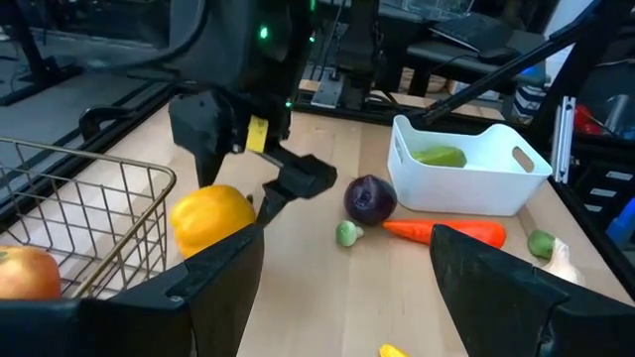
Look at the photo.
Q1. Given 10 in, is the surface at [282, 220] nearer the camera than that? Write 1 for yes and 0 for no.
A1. 0

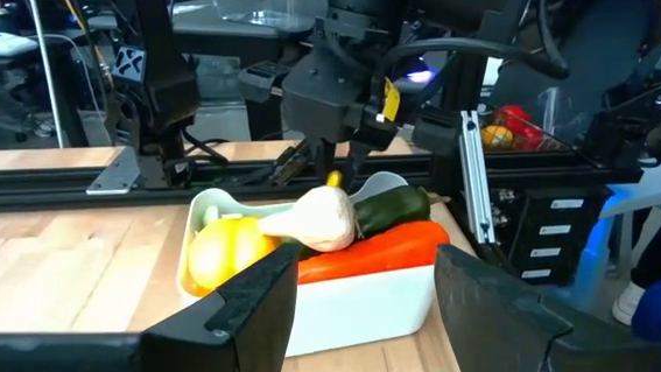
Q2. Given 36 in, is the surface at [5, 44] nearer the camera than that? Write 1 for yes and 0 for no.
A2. 0

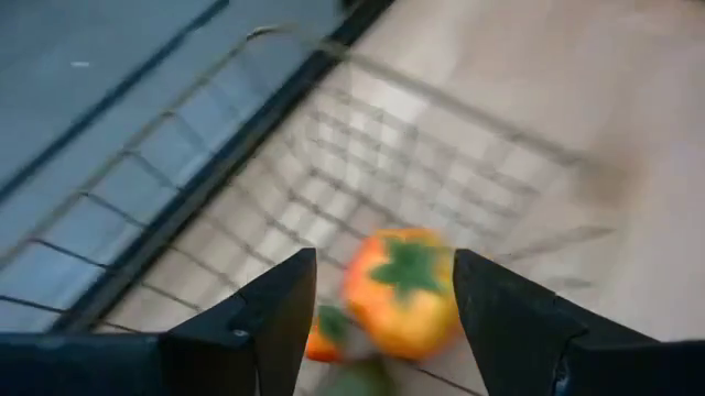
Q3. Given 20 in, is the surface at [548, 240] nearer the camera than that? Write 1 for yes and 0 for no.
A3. 1

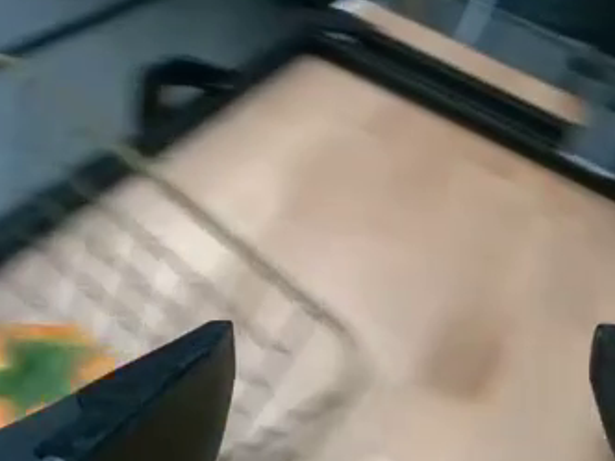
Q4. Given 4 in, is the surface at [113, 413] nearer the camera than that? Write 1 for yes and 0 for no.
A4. 1

